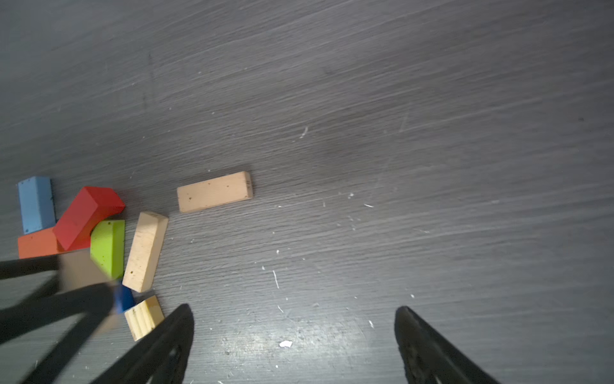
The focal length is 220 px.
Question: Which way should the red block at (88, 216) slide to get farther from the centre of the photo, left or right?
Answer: Left

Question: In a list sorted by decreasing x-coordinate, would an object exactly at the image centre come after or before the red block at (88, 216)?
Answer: Before

